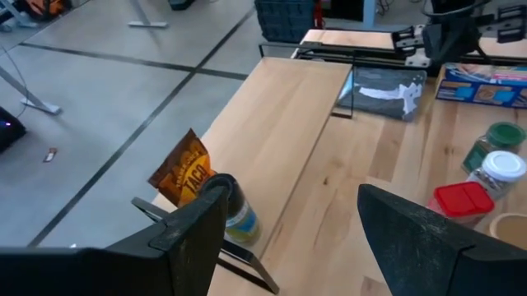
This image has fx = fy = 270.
(1) In which direction and by how much should the end effector translate sideways to align with the taco seasoning packet? Give it in centimetres.
Solution: 10.4 cm to the left.
(2) Along the direction of approach, how far does the taco seasoning packet lie ahead of the tips? Give it in centimetres.
Solution: 18.3 cm.
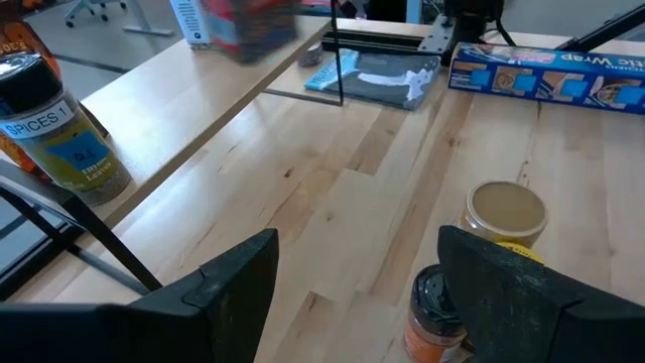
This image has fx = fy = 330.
(3) In which direction and by how much should the end effector translate sideways to align with the dark-lidded jar at pixel (x=45, y=124)? Give it in centimetres.
Solution: 18.5 cm to the left.
(4) Along the direction of approach, how far does the dark-lidded jar at pixel (x=45, y=124) lie ahead of the tips? Give it in centimetres.
Solution: 10.5 cm.
